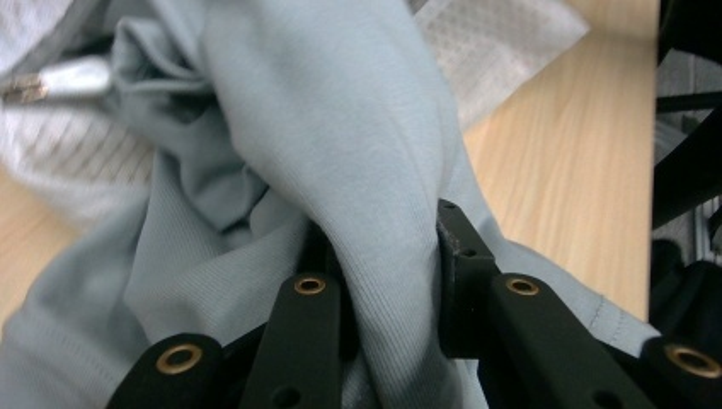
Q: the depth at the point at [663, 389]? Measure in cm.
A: About 5.5 centimetres
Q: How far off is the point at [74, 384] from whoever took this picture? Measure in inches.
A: About 3.6 inches
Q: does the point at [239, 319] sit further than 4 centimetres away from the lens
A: Yes
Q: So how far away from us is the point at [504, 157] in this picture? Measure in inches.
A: About 7.8 inches
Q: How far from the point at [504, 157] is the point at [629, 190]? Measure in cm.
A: About 8.0 centimetres
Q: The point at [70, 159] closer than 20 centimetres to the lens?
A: Yes
